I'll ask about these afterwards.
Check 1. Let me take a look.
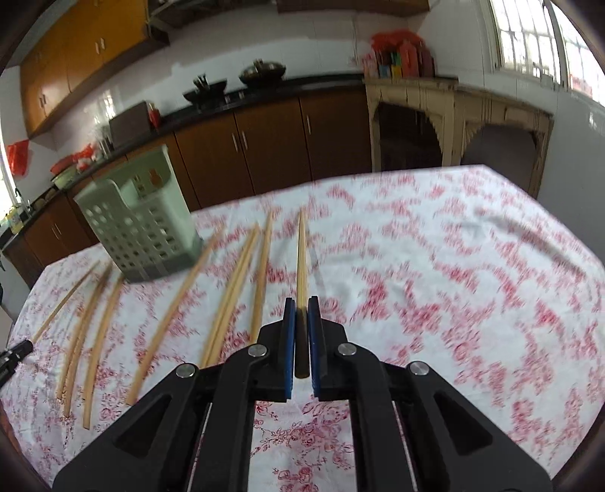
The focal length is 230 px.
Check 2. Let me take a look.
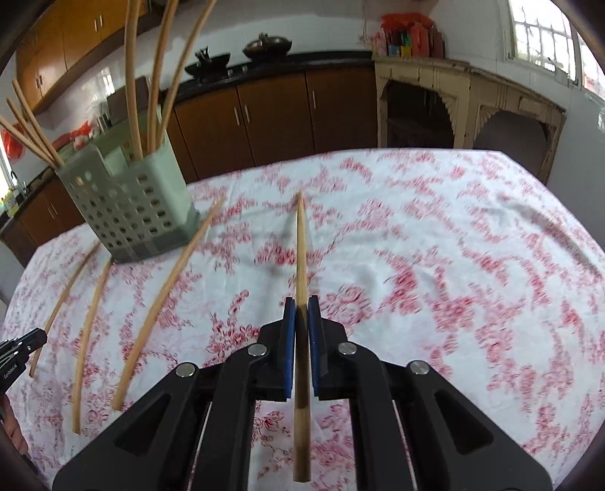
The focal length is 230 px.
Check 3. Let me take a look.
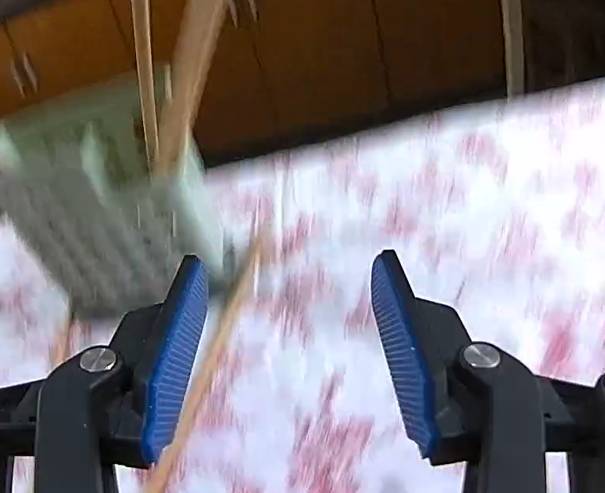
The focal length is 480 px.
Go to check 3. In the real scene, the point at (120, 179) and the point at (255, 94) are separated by 48 in, point to point.
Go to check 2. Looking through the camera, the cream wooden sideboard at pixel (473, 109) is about 19 in away.
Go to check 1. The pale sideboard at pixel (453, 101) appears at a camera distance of 20 in.
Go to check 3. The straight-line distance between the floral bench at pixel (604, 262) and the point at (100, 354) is 12 in.
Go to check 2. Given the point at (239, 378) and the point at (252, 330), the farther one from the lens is the point at (252, 330).
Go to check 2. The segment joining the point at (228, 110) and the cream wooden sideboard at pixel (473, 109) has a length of 46 in.
